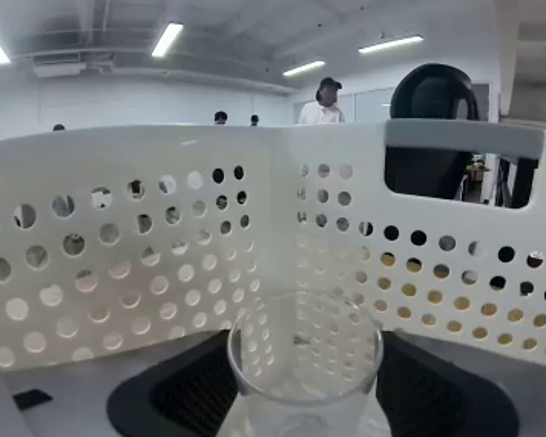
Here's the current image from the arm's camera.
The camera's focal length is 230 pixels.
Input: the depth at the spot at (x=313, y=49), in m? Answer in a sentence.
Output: The spot at (x=313, y=49) has a depth from the camera of 5.21 meters.
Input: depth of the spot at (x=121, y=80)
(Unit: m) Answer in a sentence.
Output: In this image, the depth of the spot at (x=121, y=80) is roughly 4.28 meters.
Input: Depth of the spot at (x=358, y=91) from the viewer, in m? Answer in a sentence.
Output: In this image, the depth of the spot at (x=358, y=91) is roughly 4.97 meters.
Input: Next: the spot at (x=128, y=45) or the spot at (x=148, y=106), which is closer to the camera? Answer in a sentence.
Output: Between the spot at (x=128, y=45) and the spot at (x=148, y=106), the one closer to the camera is the spot at (x=128, y=45).
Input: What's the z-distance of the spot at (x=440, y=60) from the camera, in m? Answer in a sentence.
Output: The z-distance from the camera to the spot at (x=440, y=60) is 3.36 meters.
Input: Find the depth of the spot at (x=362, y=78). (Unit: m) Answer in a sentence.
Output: Seen from the camera, the spot at (x=362, y=78) lies at a depth of 4.75 meters.
